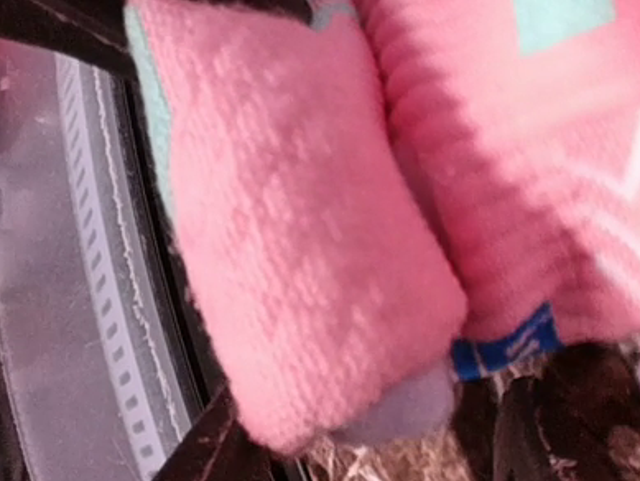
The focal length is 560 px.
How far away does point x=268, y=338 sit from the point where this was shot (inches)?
2.5 in

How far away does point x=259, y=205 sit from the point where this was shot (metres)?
0.065 m

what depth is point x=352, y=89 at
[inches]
2.9 in

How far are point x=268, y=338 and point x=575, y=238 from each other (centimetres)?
4.2 cm

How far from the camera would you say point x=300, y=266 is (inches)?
2.5 in

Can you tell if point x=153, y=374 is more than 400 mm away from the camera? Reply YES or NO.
NO

